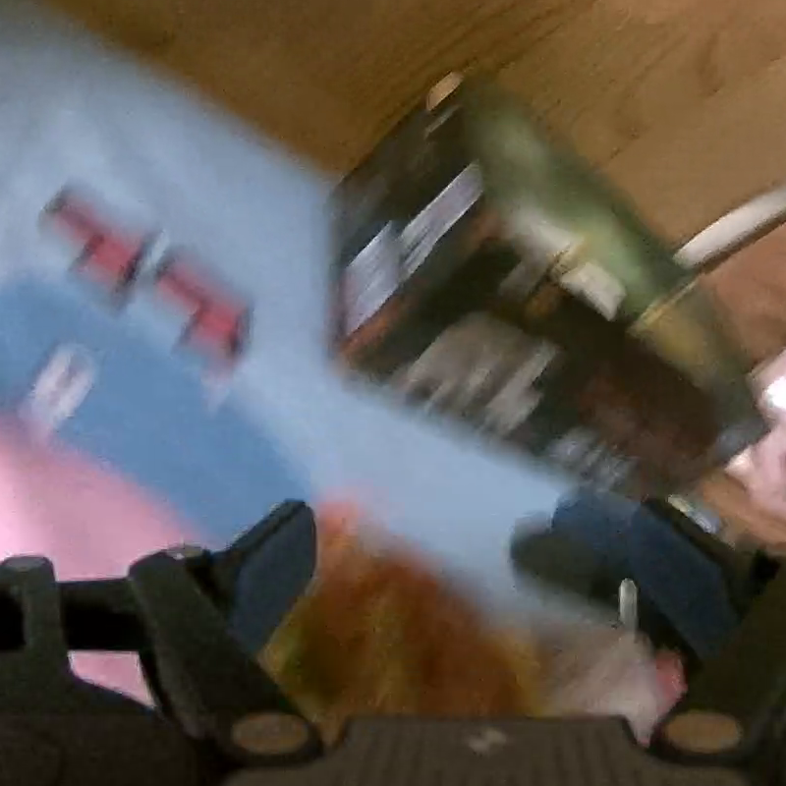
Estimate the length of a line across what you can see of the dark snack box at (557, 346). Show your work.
Real size ~ 21.5 cm
Edges: (360, 165), (699, 476)
Size in the image = sqrt((699 - 360)**2 + (476 - 165)**2) = 460 px
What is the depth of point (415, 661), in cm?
17.8
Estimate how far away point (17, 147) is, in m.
0.192
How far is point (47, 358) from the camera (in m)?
0.167
